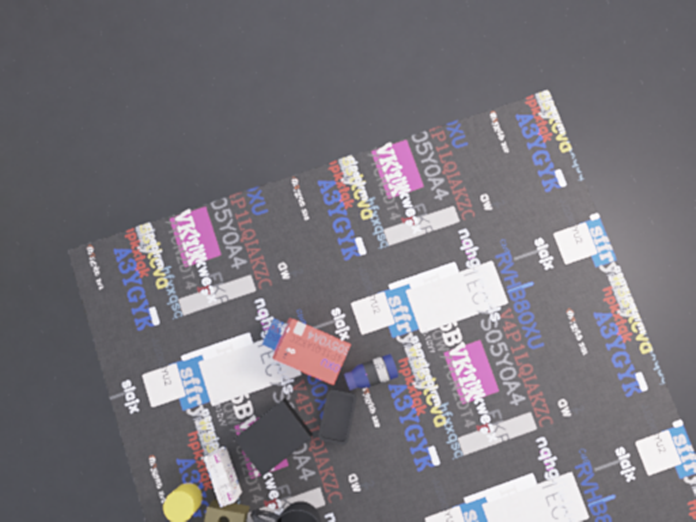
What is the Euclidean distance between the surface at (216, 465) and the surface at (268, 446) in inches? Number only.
3.5
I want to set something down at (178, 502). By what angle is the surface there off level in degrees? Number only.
1
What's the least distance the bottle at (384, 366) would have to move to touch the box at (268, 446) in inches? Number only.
3.9
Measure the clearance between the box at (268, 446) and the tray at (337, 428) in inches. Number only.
0.4
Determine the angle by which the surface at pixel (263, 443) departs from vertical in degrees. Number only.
90
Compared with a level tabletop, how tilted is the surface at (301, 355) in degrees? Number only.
16
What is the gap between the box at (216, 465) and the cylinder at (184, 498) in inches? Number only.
1.6
